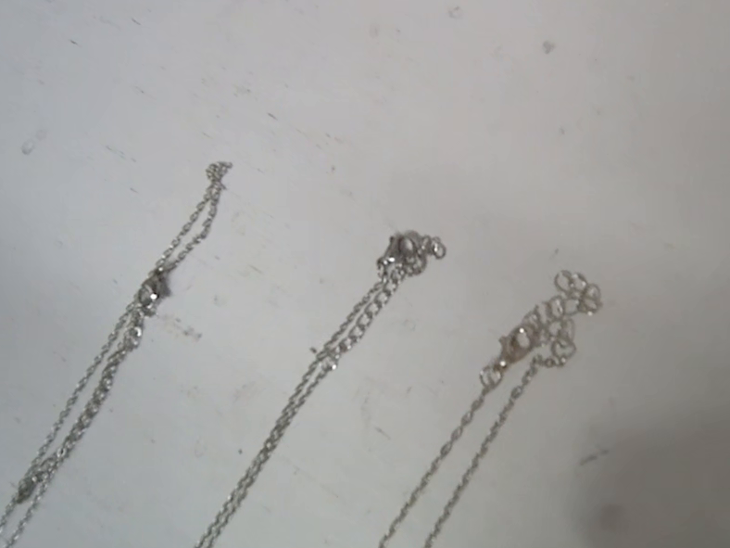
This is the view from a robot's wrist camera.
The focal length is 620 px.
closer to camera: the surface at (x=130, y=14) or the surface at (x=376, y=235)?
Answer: surface at (x=376, y=235)
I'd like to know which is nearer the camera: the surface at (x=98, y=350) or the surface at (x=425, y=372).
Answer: surface at (x=425, y=372)
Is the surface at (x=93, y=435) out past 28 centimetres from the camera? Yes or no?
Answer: No
